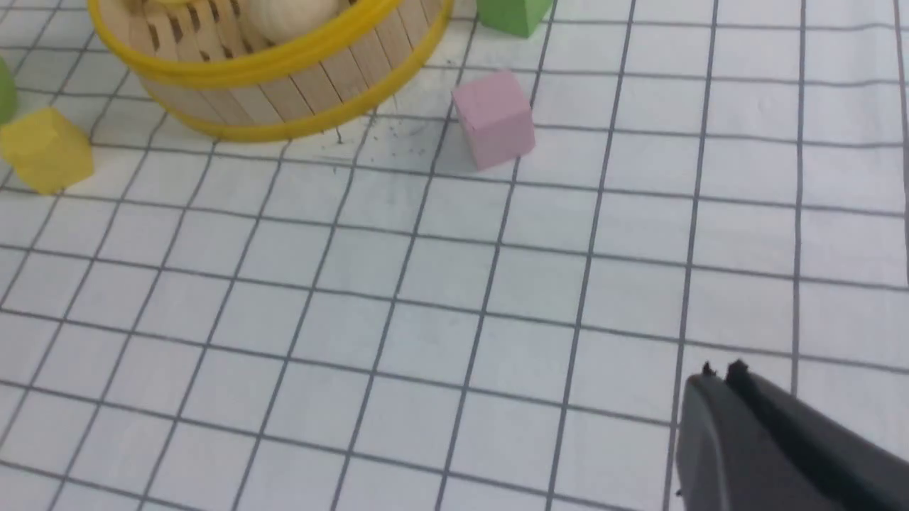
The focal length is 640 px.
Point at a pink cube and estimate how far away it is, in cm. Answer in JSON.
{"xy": [494, 119], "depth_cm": 33.3}
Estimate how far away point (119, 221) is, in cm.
40.0
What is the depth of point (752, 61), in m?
0.36
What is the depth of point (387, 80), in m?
0.39
